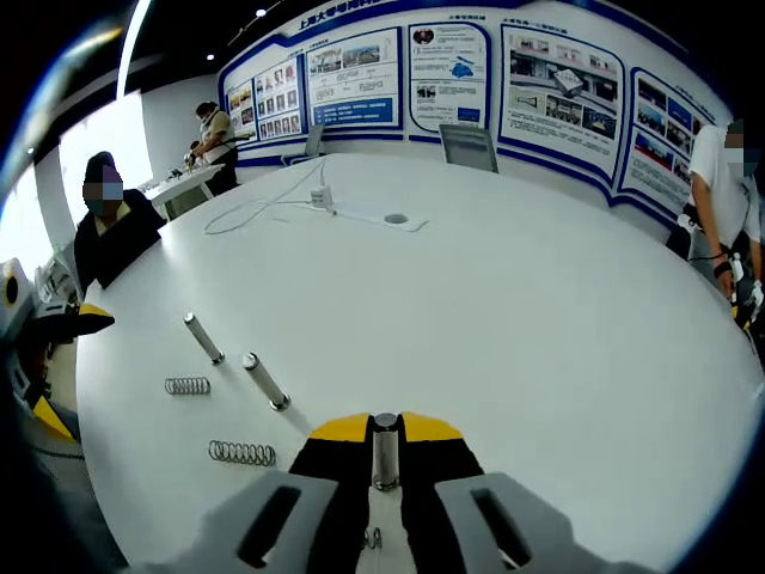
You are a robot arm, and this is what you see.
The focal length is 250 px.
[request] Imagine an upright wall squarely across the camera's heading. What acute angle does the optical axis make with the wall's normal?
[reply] approximately 39°
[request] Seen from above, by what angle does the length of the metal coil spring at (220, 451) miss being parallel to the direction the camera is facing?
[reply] approximately 83°
